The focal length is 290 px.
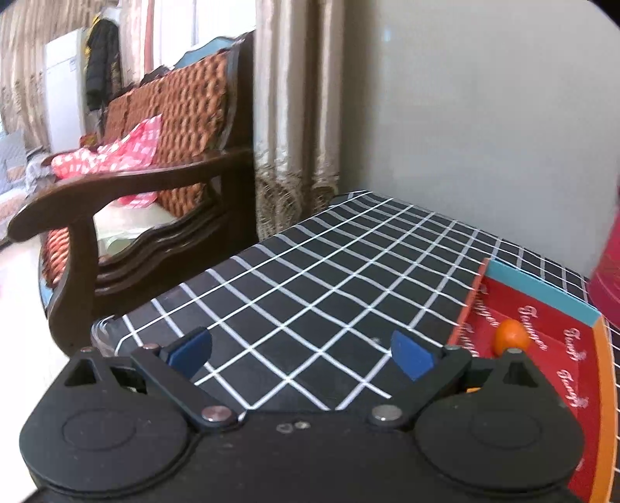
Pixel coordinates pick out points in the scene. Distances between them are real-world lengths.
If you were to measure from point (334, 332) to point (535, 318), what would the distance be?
228mm

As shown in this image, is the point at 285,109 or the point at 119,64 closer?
the point at 285,109

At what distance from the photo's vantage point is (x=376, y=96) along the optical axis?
51.2 cm

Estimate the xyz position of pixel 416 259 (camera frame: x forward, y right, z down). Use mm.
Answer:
(366, 150, -5)

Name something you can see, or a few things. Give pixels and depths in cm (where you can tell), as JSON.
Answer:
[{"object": "desk", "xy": [294, 279], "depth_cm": 32.3}, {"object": "red box", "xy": [550, 328]}]

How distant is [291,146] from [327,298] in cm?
35.7

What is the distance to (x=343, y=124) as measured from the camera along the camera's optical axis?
0.594m

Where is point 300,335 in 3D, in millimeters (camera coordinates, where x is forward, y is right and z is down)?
(252, -3, 65)

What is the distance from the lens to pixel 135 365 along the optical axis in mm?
76

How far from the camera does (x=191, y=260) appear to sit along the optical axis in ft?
2.128

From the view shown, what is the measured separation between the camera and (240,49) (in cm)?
53.6

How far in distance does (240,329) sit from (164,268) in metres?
0.431

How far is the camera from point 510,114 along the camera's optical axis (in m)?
0.352

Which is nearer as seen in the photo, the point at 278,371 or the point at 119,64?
the point at 278,371

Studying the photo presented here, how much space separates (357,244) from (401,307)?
0.444 ft

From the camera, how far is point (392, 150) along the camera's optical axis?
54.5 cm

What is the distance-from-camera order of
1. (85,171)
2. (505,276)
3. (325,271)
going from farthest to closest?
(85,171)
(325,271)
(505,276)

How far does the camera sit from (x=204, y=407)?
6.1cm
